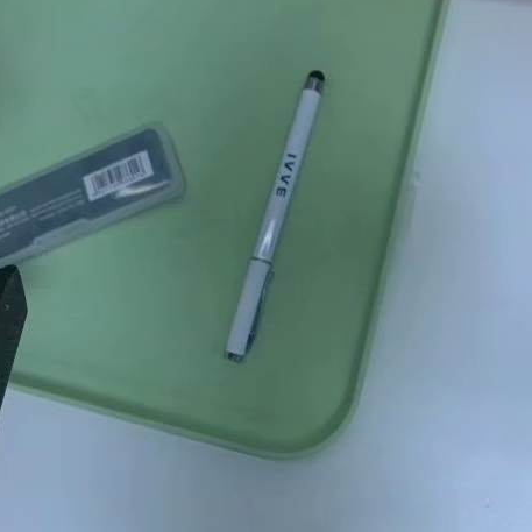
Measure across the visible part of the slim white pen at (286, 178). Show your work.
Actual size ~ 14.0 cm
Edges: (234, 361), (317, 71)
Apparent size = sqrt((317 - 234)**2 + (361 - 71)**2) = 302 px
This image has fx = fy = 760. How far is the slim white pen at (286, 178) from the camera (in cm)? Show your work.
Distance from the camera = focal length * actual size / apparent size = 760 * 14.0 / 302 = 35.2 cm
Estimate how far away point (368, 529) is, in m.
0.333
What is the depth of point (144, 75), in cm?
37.8
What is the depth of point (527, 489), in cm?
31.9
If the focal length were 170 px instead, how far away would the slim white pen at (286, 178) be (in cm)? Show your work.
Distance from the camera = focal length * actual size / apparent size = 170 * 14.0 / 302 = 7.9 cm
